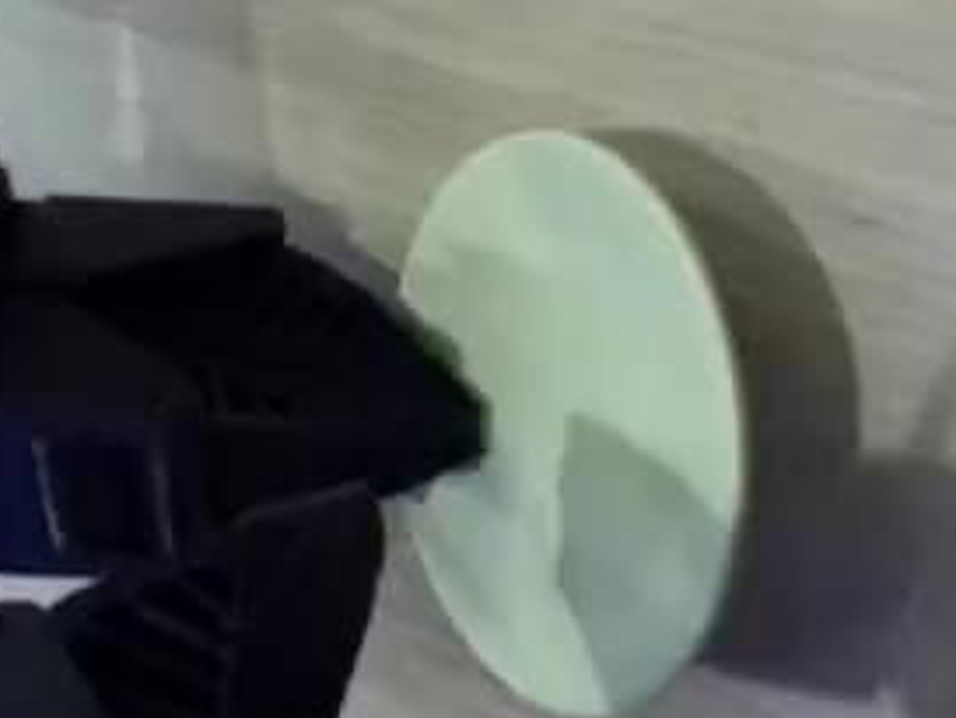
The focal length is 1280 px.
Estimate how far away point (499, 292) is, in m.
0.265
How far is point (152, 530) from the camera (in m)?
0.232
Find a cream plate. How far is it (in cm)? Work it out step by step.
Pixel: (572, 537)
Edge pixels: (563, 136), (589, 717)
Size in the image = √((589 − 563)² + (717 − 136)²) = 582 px
True size ≈ 11.4 cm
Depth = focal length × true size / size in the image = 1280 × 11.4 / 582 = 25.1 cm
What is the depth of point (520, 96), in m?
0.272
